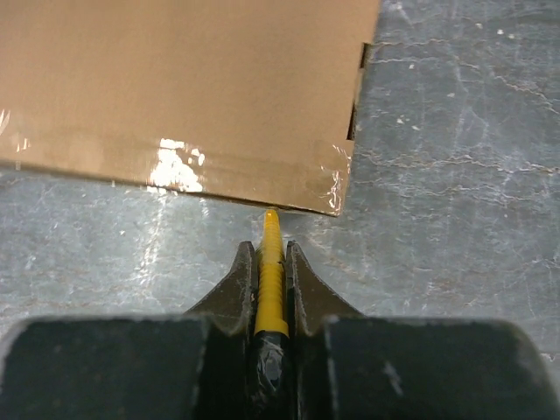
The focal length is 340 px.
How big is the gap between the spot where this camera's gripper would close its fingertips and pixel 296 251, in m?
0.019

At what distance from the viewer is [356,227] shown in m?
0.221

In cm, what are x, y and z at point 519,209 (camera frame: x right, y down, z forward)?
(15.5, -0.1, 21.8)

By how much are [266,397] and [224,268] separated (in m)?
0.153

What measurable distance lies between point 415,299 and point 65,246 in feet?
0.775

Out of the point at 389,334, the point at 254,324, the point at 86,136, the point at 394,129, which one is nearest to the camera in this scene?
the point at 389,334

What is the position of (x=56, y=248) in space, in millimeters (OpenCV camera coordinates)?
(-148, 25, 225)

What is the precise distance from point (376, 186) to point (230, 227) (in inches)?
3.82

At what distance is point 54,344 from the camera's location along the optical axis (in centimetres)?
3.3

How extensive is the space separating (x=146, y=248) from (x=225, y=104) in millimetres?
109

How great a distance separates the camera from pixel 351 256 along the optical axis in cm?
22.4

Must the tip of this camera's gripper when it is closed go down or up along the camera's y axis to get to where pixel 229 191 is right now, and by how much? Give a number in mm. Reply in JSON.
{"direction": "up", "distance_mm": 29}

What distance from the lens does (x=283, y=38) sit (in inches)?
6.95

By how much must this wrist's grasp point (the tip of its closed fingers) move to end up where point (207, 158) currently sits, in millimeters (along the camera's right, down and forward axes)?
(-37, -47, 42)

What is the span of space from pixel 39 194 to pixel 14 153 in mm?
29

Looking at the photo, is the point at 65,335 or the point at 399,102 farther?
the point at 399,102

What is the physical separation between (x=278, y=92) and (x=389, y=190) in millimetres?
94

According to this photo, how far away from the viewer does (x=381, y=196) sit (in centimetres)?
21.8

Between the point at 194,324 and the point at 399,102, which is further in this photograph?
the point at 399,102

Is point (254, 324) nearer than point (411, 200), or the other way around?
point (254, 324)

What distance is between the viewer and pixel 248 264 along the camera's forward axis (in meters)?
0.116

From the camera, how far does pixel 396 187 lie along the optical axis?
217 mm

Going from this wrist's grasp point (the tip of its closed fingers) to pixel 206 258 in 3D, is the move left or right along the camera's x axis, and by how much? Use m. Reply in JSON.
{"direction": "left", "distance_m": 0.045}

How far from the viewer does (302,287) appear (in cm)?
9.6

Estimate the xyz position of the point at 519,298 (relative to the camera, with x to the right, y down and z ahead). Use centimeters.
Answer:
(16.2, 5.9, 22.7)

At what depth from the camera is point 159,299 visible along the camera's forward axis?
0.230 meters

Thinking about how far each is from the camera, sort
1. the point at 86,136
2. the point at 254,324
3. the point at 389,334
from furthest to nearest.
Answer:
the point at 86,136 > the point at 254,324 > the point at 389,334
